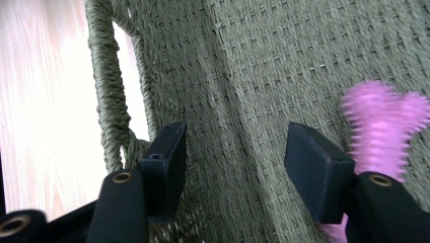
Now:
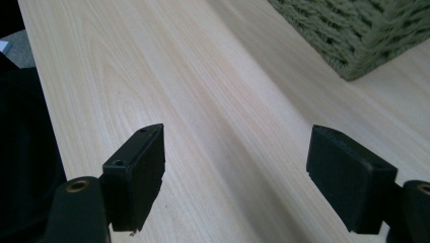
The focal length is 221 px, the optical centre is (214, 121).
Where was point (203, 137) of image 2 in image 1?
out of view
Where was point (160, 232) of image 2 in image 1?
out of view
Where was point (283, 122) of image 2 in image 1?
out of view
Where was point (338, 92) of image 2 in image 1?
out of view
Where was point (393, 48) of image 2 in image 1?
out of view
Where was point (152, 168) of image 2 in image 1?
on the gripper
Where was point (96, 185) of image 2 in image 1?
on the gripper
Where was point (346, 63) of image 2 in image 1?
out of view
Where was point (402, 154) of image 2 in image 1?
out of view
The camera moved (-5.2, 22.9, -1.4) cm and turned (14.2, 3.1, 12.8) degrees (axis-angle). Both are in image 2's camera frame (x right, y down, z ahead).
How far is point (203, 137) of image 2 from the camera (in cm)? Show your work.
Match in image 1: out of view, so can't triangulate
Depth: about 16.7 cm
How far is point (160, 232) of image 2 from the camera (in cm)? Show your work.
Match in image 1: out of view, so can't triangulate
Depth: about 15.1 cm
